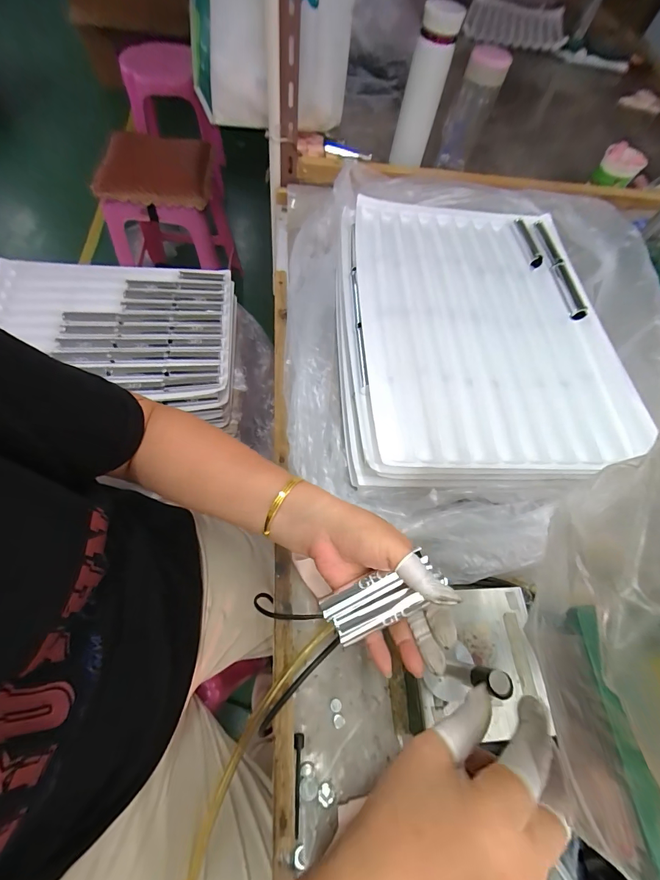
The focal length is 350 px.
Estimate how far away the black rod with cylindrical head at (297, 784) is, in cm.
31.6
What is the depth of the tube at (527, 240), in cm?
53.1
